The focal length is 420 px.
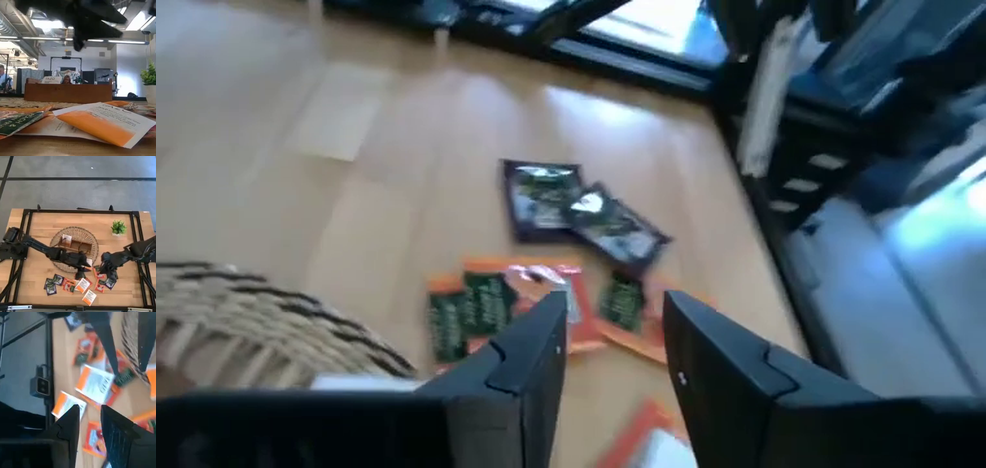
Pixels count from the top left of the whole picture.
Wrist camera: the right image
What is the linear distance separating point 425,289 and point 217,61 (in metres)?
0.241

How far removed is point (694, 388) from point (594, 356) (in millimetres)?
163

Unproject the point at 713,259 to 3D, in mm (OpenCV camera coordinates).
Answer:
(109, 15, 331)

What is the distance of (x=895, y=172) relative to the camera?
1.194m

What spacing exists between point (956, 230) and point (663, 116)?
8.753 feet

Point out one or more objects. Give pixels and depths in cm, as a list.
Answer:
- sachets (546,197): 31.4 cm

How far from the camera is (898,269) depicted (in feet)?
6.072

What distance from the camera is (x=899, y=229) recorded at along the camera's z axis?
2.074 meters

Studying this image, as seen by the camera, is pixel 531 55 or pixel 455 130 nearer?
pixel 455 130

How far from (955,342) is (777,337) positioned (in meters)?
1.956

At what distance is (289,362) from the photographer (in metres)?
0.195

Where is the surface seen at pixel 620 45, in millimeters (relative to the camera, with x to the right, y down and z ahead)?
(51, -214, 464)

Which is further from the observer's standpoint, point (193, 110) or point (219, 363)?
point (193, 110)

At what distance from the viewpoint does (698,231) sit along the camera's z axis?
34.7 centimetres

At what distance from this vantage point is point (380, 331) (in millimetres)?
218

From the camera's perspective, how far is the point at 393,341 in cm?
21.7

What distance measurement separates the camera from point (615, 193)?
34.4 cm

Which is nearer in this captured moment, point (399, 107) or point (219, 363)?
point (219, 363)
